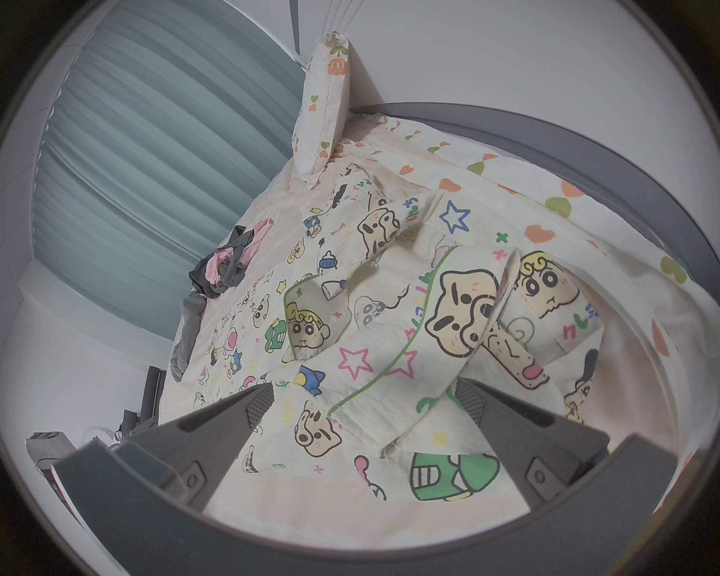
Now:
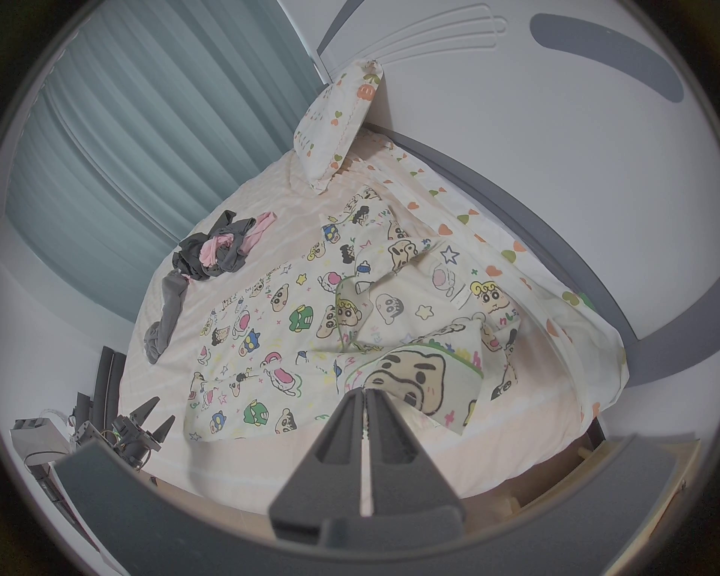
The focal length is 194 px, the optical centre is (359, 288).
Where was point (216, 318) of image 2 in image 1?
[217, 337]
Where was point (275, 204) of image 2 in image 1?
[272, 210]
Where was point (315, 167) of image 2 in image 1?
[304, 161]
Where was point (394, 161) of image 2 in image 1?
[388, 133]
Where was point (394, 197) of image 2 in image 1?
[383, 167]
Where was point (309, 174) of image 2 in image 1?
[300, 170]
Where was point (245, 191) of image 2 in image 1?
[256, 203]
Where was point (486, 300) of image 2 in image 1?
[533, 292]
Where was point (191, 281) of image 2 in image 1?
[208, 300]
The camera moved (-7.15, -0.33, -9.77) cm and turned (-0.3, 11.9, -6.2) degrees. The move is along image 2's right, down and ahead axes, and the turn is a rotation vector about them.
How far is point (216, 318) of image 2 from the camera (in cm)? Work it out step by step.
Match in image 1: (217, 337)
Lens distortion: too large to triangulate
Depth ≈ 41.6 cm
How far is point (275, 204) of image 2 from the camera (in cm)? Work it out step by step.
Match in image 1: (272, 210)
Lens distortion: too large to triangulate
Depth ≈ 57.7 cm
